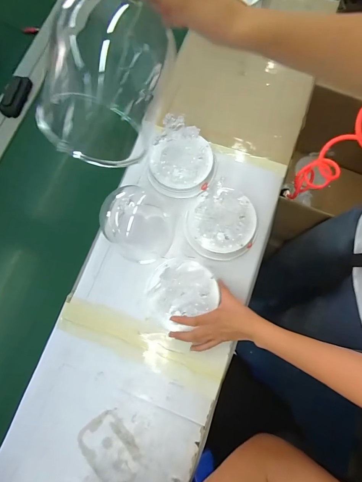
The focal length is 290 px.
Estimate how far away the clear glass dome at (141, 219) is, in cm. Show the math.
Edge pixels: (137, 185), (138, 262)
Real size ≈ 14.8 cm
Size in the image = √((138 − 137)² + (262 − 185)²) = 77 px
Distance = focal length × real size / size in the image = 290 × 14.8 / 77 = 55.7 cm
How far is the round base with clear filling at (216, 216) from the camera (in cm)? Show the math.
Edge pixels: (219, 181), (219, 260)
Real size ≈ 16.2 cm
Size in the image = 260 − 181 = 79 px
Distance = focal length × real size / size in the image = 290 × 16.2 / 79 = 59.5 cm
